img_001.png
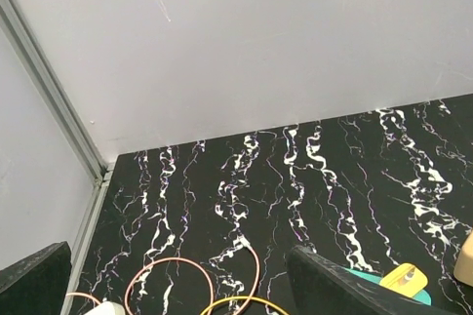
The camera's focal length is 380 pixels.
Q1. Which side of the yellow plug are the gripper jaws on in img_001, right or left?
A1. left

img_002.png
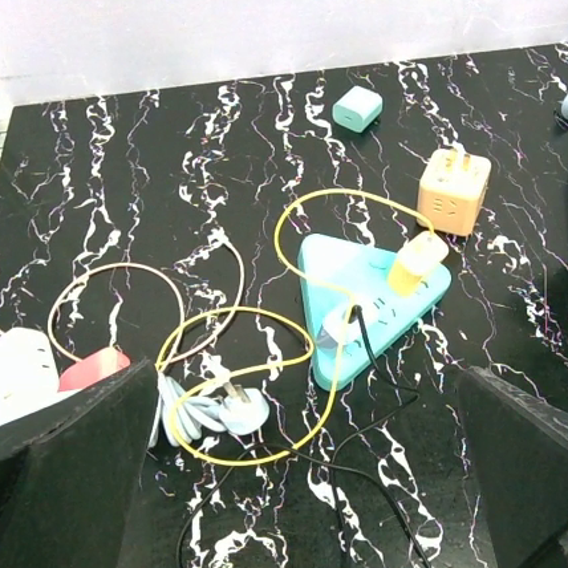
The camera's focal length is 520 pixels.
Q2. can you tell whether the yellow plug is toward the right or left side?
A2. right

